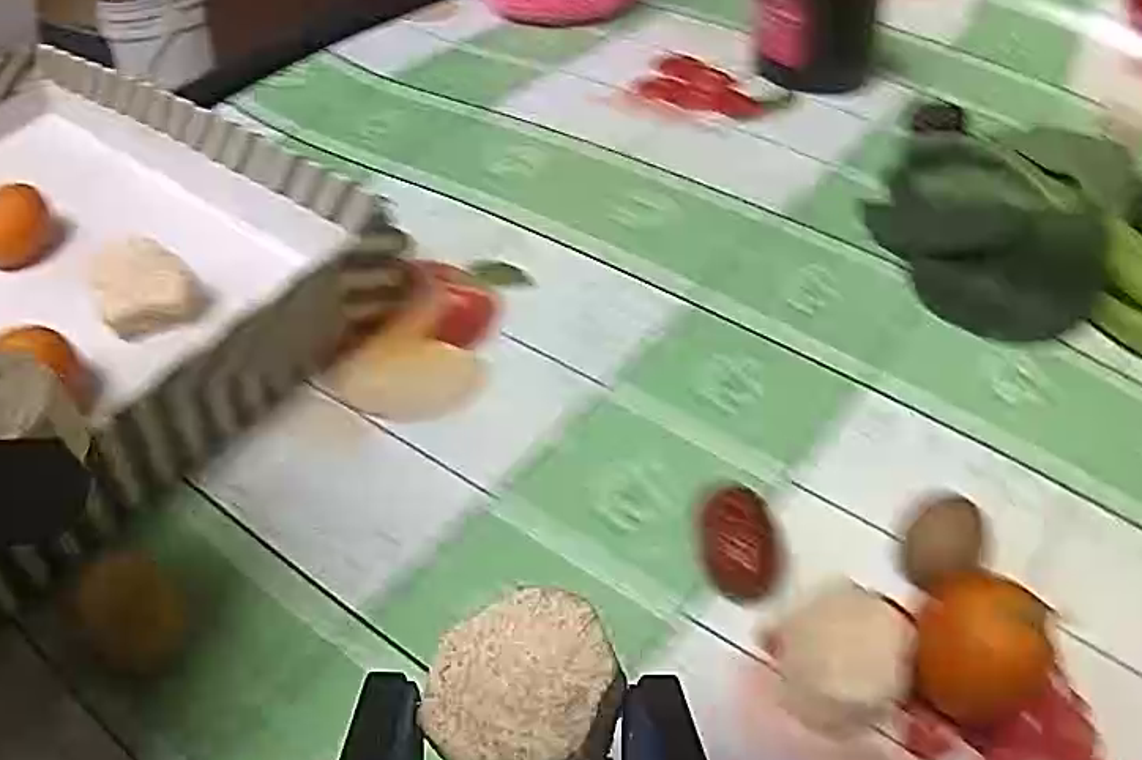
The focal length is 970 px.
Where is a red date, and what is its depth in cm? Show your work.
Position in the image: (734, 543)
Opposite edges: (731, 483), (749, 605)
Size in the image = sqrt((749 - 731)^2 + (605 - 483)^2) = 123 px
Real size: about 2.8 cm
Depth = focal length * real size / size in the image = 970 * 2.8 / 123 = 22.1 cm
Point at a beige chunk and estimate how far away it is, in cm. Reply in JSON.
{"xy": [839, 659], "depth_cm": 18.7}
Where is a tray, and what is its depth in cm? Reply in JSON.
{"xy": [237, 377], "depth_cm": 24.9}
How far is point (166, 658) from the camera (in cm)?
21.2
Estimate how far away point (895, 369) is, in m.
0.266
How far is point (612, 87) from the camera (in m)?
0.394
